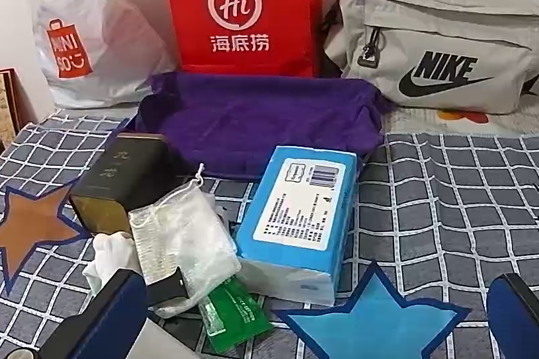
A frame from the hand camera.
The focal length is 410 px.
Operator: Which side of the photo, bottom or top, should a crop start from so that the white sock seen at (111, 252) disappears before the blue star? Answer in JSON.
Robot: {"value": "top"}
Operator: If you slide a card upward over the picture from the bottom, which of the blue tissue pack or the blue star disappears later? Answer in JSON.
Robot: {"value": "the blue tissue pack"}
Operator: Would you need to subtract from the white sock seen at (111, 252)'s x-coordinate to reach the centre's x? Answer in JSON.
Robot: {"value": "no"}
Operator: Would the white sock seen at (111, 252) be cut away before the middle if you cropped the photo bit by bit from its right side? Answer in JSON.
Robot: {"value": "no"}
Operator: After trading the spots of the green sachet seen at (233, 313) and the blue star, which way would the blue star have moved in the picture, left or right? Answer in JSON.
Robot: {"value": "left"}
